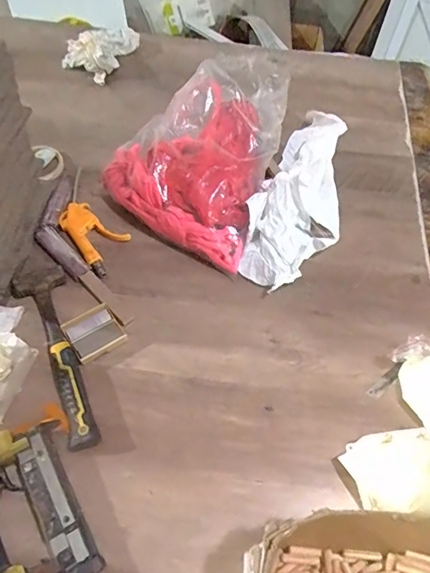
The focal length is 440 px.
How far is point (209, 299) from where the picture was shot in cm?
67.9

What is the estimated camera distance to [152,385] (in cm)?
60.6

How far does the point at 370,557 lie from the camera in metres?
0.458

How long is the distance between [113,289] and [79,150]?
34.8cm

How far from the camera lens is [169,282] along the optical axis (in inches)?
27.39

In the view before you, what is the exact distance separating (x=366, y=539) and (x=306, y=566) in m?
0.067

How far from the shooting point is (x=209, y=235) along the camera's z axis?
680mm

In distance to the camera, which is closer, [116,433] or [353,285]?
[116,433]

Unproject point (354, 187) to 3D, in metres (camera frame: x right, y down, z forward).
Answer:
(0.253, -0.180, 0.808)

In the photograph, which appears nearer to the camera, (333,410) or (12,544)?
(12,544)

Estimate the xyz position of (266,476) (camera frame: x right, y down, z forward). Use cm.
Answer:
(6.3, 23.2, 54.2)

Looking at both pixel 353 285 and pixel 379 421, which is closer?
pixel 379 421

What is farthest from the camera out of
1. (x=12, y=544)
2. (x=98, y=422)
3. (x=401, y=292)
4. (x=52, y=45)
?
(x=52, y=45)

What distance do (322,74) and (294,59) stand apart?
7.5cm

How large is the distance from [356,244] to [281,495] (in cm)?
41.2

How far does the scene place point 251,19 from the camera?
6.344 feet

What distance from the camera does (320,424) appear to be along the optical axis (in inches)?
22.81

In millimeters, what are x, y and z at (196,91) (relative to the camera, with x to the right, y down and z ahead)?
(-29, -312, 711)

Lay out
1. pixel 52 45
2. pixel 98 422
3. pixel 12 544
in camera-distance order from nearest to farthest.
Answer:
pixel 12 544 → pixel 98 422 → pixel 52 45

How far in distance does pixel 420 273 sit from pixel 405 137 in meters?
0.323

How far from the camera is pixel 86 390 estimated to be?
0.572 metres

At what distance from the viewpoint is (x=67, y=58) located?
90.5cm

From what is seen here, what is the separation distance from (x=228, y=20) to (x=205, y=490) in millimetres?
1973
